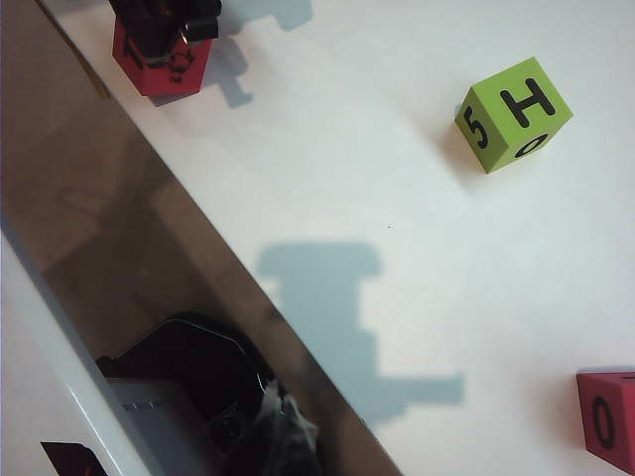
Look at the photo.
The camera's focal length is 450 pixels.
As viewed by the camera, the red block at (607,394) sits, relative to the gripper fingers, on the right.
To line up with the gripper, the green block at (512,111) should be shifted sideways, as seen in the image, to the left.
The vertical direction in the picture that takes the red block at (607,394) to the green block at (512,111) is up.
